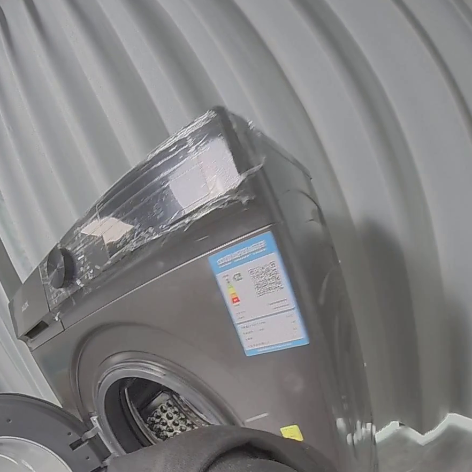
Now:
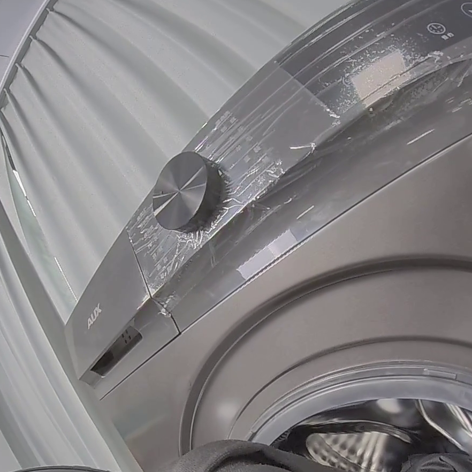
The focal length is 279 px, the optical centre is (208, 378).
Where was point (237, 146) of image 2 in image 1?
[79, 254]
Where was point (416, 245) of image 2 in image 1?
[142, 318]
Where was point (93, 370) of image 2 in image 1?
[26, 335]
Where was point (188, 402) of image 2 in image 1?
[72, 362]
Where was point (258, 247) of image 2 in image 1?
[92, 300]
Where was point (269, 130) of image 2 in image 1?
[90, 250]
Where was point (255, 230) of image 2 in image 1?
[87, 295]
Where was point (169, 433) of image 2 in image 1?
[66, 377]
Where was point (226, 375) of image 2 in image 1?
[87, 352]
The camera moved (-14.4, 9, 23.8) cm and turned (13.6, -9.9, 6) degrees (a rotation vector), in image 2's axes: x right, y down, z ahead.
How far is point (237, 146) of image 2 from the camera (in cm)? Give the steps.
In image 1: (79, 254)
Lens distortion: too large to triangulate
Estimated depth ≈ 15.6 cm
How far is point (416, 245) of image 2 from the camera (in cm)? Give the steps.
In image 1: (142, 318)
Lens distortion: too large to triangulate
Estimated depth ≈ 12.6 cm
